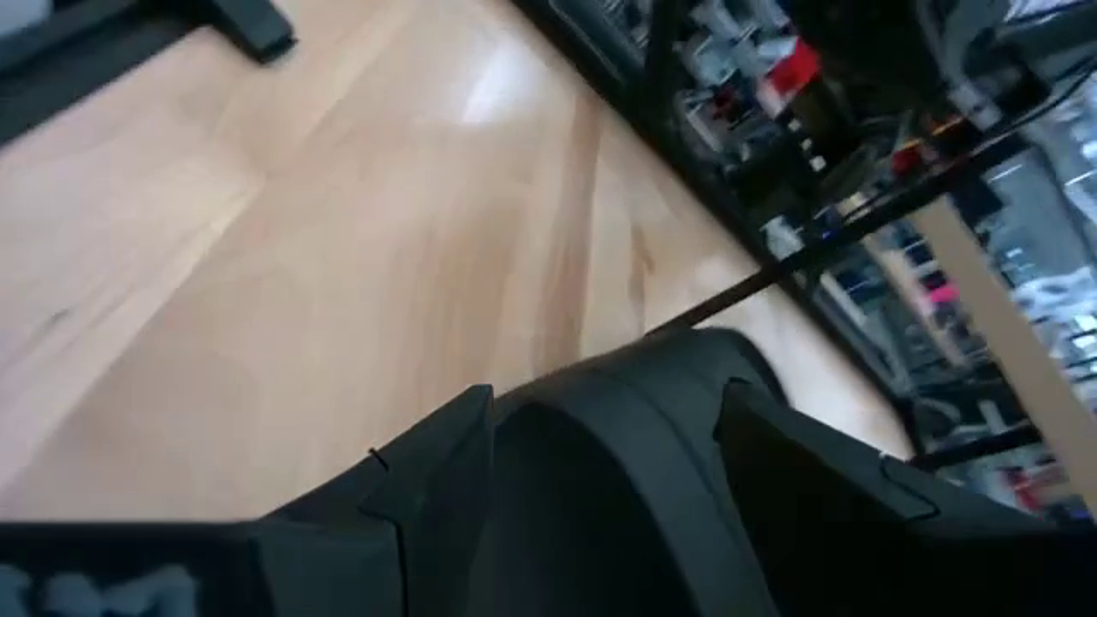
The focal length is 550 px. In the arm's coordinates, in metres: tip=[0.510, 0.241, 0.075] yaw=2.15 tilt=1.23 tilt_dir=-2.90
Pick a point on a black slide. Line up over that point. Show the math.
Black slide: at (626, 371)
Spot straight below the gripper: (403, 514)
Offset right in the picture ≈ 0.043 m
Offset up in the picture ≈ 0.044 m
Picture right, in the arm's axes = (cos(yaw), sin(yaw)) = (cos(2.15), sin(2.15)) = (-0.547, 0.837)
Picture up, in the arm's axes = (-sin(yaw), cos(yaw)) = (-0.837, -0.547)
Move = offset right × picture right + offset up × picture up = 0.043 × (-0.547, 0.837) + 0.044 × (-0.837, -0.547) = (-0.060, 0.012) m
New position = tip + move = (0.510, 0.241) + (-0.060, 0.012) = (0.450, 0.253) m
Length of the move = √((-0.060)² + 0.012²) = 0.061 m
Lined up before moving (within 0.02 m)? 0.061 ≥ 0.02, so no
